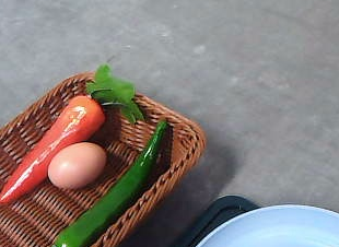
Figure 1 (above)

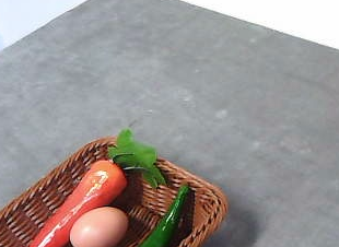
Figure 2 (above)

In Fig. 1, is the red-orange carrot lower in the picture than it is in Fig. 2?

no

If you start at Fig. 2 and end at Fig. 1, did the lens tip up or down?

down

